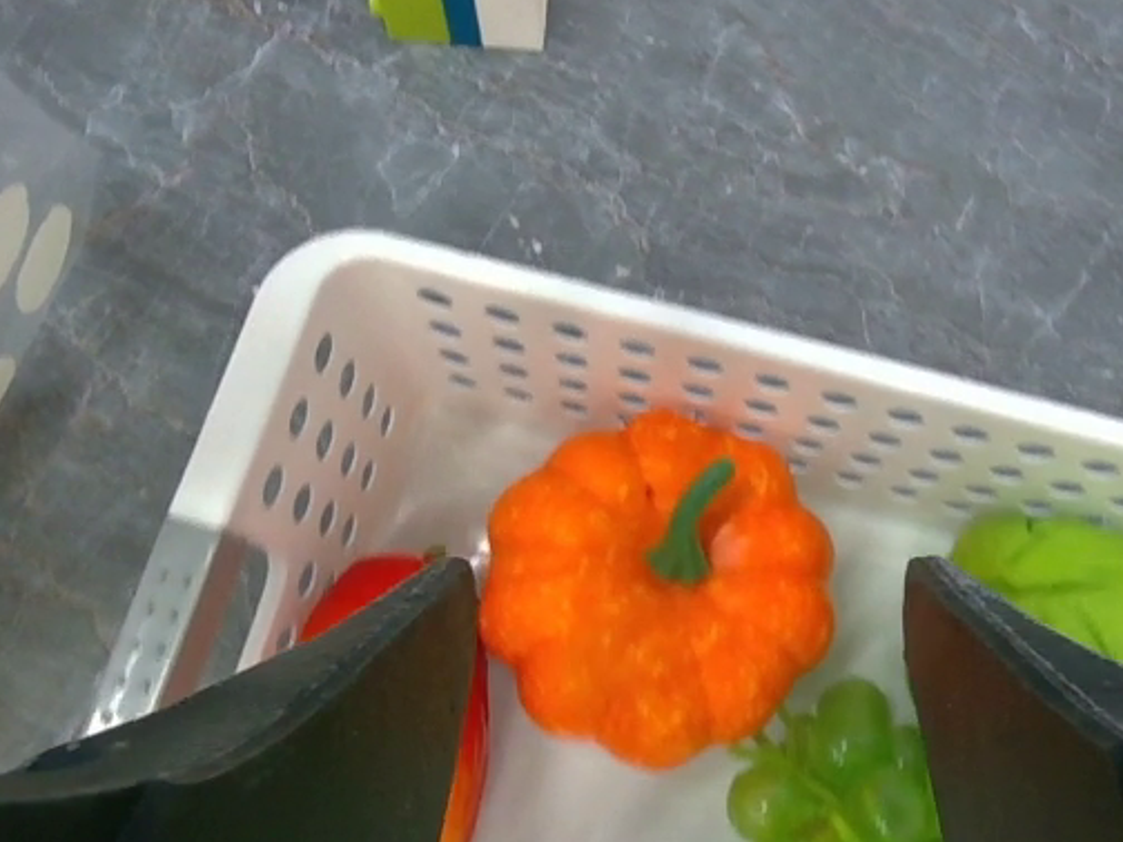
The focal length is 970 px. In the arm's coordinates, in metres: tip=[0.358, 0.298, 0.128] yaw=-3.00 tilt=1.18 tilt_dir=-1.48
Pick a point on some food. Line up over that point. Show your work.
Food: at (660, 553)
Where the gripper would land: (661, 622)
Gap right in the picture ≈ -0.001 m
Gap up in the picture ≈ 0.013 m
Picture right, in the arm's axes = (cos(yaw), sin(yaw)) = (cos(-3.00), sin(-3.00)) = (-0.990, -0.141)
Picture up, in the arm's axes = (-sin(yaw), cos(yaw)) = (0.141, -0.990)
Move = gap right * picture right + gap up * picture up = -0.001 * (-0.990, -0.141) + 0.013 * (0.141, -0.990) = (0.003, -0.013) m
Goal = tip + move = (0.358, 0.298) + (0.003, -0.013) = (0.361, 0.285) m
Distance to move = sqrt(0.003^2 + (-0.013)^2) = 0.013 m
Lined up to begin with (within 0.02 m)? 0.013 < 0.02, so yes
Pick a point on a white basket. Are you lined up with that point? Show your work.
White basket: at (431, 357)
Where the gripper would land: (661, 622)
Gap right in the picture ≈ -0.055 m
Gap up in the picture ≈ 0.065 m
Picture right, in the arm's axes = (cos(yaw), sin(yaw)) = (cos(-3.00), sin(-3.00)) = (-0.990, -0.141)
Picture up, in the arm's axes = (-sin(yaw), cos(yaw)) = (0.141, -0.990)
Move = gap right * picture right + gap up * picture up = -0.055 * (-0.990, -0.141) + 0.065 * (0.141, -0.990) = (0.064, -0.057) m
Goal = tip + move = (0.358, 0.298) + (0.064, -0.057) = (0.422, 0.241) m
Distance to move = sqrt(0.064^2 + (-0.057)^2) = 0.086 m
Lined up (within 0.02 m)? 0.086 >= 0.02, so no
